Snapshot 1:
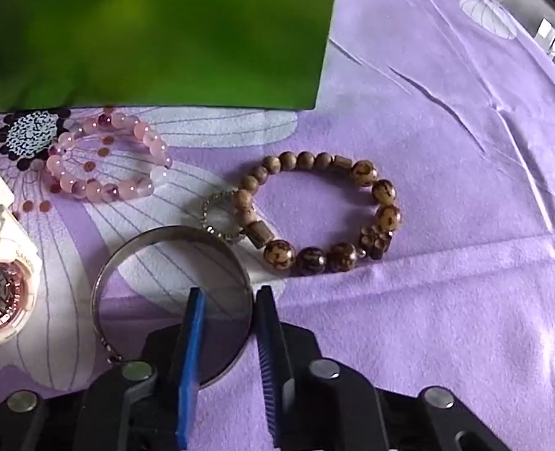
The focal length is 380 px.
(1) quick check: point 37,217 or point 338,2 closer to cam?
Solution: Point 37,217 is nearer.
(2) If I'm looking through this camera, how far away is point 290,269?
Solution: About 5.6 inches from the camera.
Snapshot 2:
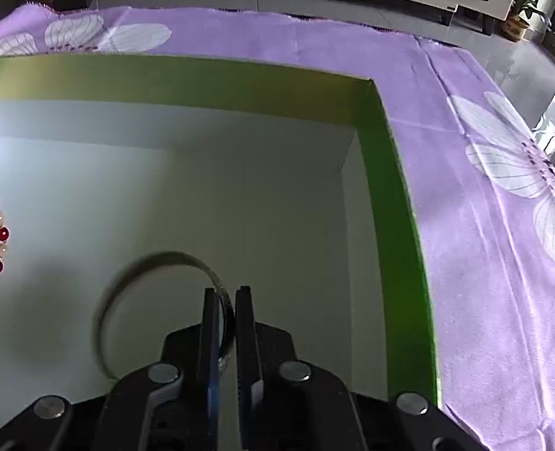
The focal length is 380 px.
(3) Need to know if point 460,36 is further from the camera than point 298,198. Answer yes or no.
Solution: Yes
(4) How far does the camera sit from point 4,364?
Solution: I'd say 5.6 inches.
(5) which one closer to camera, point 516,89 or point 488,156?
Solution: Going with point 488,156.
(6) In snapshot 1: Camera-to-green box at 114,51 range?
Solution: Somewhere near 5.7 inches.
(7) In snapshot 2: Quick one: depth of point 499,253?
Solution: Somewhere near 9.1 inches.
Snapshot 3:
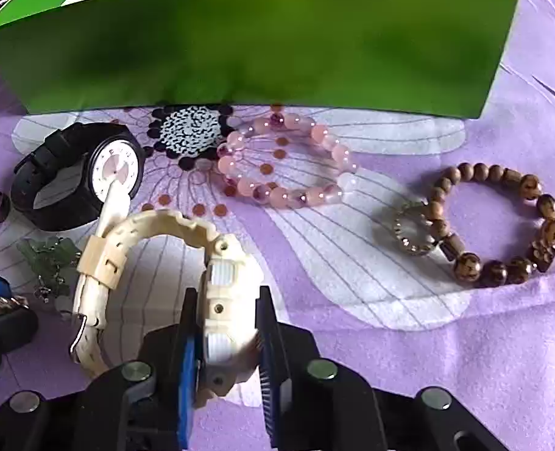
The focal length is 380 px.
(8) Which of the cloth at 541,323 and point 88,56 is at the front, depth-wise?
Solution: Pretty sure it's the cloth at 541,323.
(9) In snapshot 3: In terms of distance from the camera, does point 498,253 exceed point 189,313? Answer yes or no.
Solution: Yes
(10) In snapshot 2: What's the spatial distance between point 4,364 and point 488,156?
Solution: Somewhere around 15.0 inches.
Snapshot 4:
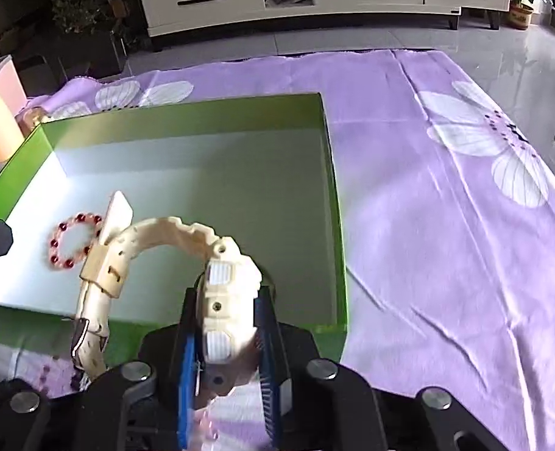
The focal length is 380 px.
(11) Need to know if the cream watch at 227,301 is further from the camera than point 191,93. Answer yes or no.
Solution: No
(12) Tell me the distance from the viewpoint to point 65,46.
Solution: Its depth is about 58.2 inches.
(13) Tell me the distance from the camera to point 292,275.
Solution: I'd estimate 10.4 inches.
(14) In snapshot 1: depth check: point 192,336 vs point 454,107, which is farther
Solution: Farther: point 454,107
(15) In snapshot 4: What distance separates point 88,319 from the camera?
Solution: I'd estimate 4.1 inches.
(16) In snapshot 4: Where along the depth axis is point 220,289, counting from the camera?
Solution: The camera is 4.0 inches from point 220,289.
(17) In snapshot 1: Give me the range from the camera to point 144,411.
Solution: I'd estimate 2.7 inches.
